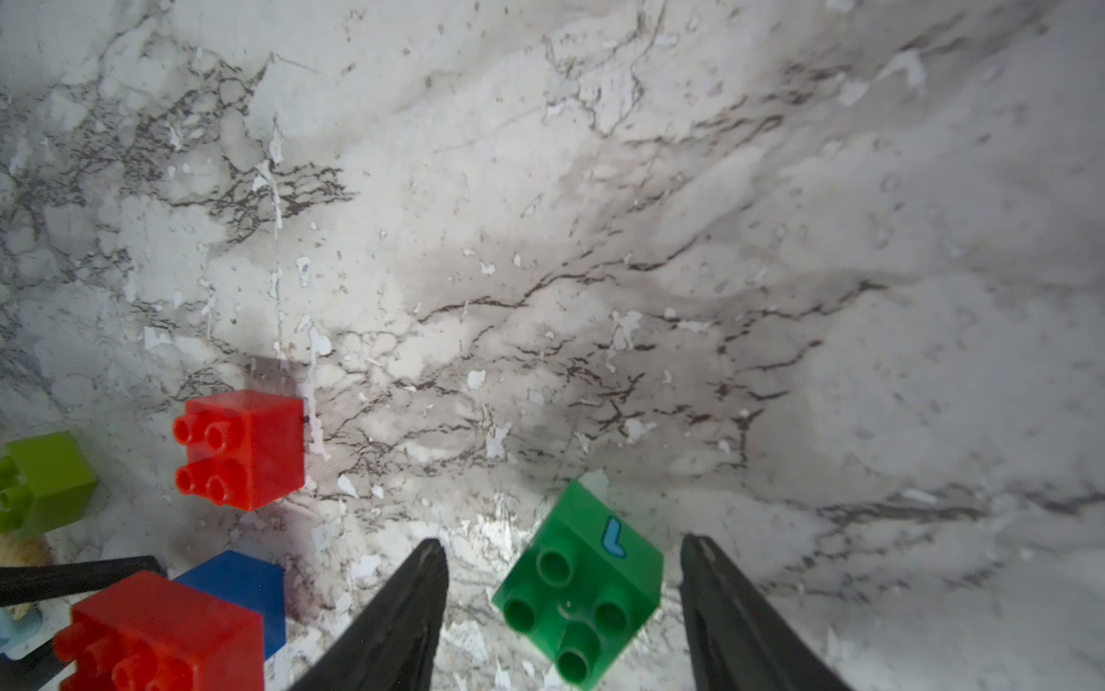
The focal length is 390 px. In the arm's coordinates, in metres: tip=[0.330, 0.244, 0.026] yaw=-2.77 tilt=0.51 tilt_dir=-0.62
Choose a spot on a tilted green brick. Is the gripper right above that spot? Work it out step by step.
Tilted green brick: pixel (579, 592)
Where the gripper would land: (557, 564)
Error right in the picture ≈ 0.007 m
Error up in the picture ≈ -0.001 m
Picture right, in the arm's axes = (cos(yaw), sin(yaw)) = (cos(-2.77), sin(-2.77)) = (-0.932, -0.363)
Picture up, in the arm's axes = (-sin(yaw), cos(yaw)) = (0.363, -0.932)
Move = error right × picture right + error up × picture up = 0.007 × (-0.932, -0.363) + (-0.001) × (0.363, -0.932) = (-0.007, -0.002) m
Goal = tip + move = (0.330, 0.244) + (-0.007, -0.002) = (0.323, 0.242) m
Length of the move = √((-0.007)² + (-0.002)²) = 0.007 m
Lined up (within 0.02 m)? 0.007 < 0.02, so yes
